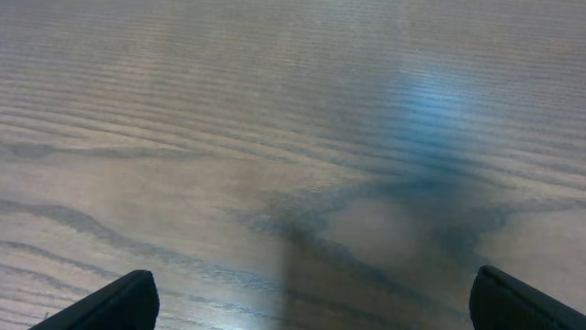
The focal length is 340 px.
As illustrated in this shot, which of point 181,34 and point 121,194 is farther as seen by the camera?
point 181,34

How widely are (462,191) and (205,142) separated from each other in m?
0.165

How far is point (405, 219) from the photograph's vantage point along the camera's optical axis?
0.196m

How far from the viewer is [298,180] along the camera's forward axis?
21.3 cm

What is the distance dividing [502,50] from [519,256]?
0.142 metres

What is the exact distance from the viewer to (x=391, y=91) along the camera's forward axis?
22.9cm

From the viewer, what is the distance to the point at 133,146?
23.8cm

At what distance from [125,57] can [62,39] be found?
0.210 ft

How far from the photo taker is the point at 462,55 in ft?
0.767

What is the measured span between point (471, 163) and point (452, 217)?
3.7cm

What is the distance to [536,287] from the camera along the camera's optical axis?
173mm

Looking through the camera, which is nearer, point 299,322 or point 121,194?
point 299,322

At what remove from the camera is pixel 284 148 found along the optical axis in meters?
0.223

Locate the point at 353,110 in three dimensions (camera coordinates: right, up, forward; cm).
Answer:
(4.1, 3.6, 22.7)

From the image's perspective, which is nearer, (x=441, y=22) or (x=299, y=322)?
(x=299, y=322)

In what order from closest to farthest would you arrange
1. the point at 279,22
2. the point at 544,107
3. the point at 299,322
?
the point at 299,322 → the point at 544,107 → the point at 279,22

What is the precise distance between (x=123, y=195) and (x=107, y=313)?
0.531ft

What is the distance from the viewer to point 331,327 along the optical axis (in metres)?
0.179

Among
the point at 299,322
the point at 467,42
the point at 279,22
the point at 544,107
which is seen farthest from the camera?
the point at 279,22

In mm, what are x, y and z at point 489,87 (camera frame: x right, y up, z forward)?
(131, 52, 222)

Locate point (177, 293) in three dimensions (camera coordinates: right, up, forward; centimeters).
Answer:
(-6.5, -7.2, 19.6)

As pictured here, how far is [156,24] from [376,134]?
200 mm

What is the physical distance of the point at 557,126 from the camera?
0.673 feet
